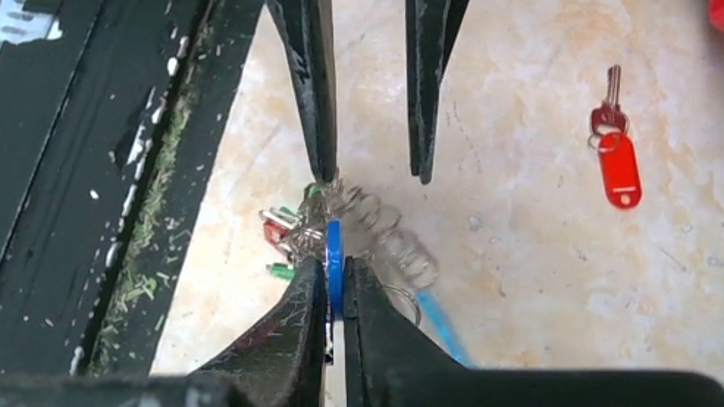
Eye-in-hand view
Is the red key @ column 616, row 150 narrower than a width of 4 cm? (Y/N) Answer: Y
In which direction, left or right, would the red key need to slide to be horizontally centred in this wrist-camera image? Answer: Left
